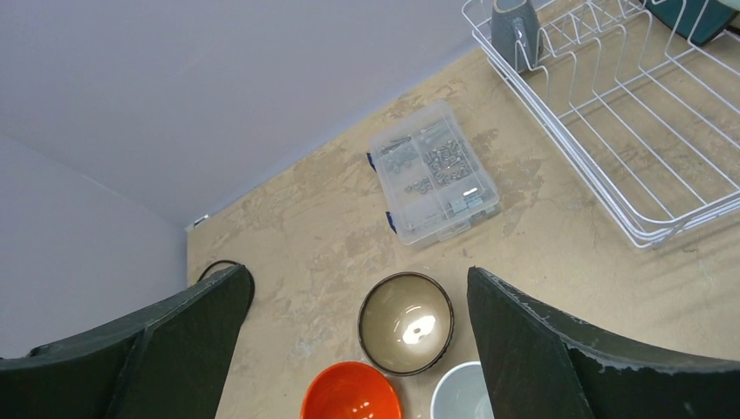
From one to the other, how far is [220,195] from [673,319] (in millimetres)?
729

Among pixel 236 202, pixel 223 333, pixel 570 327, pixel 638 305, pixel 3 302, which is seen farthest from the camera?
pixel 236 202

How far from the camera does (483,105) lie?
1.907 ft

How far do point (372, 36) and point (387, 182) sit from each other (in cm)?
24.6

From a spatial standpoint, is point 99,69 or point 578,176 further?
point 99,69

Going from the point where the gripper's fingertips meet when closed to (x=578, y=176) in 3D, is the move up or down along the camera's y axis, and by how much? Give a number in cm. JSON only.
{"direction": "up", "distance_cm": 6.7}

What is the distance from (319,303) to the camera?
545mm

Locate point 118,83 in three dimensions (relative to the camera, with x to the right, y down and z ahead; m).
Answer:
(-0.375, -0.186, 0.544)

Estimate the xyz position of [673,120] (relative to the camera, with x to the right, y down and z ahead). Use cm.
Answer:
(35.4, -10.8, 44.2)

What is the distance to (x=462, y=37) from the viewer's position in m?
0.642

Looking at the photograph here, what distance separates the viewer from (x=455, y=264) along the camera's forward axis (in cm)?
48.0

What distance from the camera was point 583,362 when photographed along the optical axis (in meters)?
0.067

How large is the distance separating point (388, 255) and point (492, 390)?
415 mm

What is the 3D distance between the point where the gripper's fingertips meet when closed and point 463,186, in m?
0.359

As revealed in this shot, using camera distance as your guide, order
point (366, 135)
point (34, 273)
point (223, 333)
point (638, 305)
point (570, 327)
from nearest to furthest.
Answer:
point (570, 327) → point (223, 333) → point (638, 305) → point (34, 273) → point (366, 135)

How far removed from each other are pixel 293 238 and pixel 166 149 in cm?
27.2

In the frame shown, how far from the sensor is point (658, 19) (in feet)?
1.665

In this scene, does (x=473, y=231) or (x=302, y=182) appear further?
(x=302, y=182)

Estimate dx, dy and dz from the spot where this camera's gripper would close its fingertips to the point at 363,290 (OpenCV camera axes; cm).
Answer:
(-0.8, 8.5, 37.5)

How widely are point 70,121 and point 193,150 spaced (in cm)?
17.4

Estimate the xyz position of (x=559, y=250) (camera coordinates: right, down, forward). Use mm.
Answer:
(213, 46, 431)

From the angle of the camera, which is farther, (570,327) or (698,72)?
(698,72)

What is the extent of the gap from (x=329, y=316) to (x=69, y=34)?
50.4 cm

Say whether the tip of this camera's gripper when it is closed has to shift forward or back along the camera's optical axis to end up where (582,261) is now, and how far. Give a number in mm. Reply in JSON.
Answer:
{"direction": "forward", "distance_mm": 266}

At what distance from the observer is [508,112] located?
55.3 cm

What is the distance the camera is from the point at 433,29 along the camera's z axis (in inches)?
24.23

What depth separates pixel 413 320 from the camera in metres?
0.460
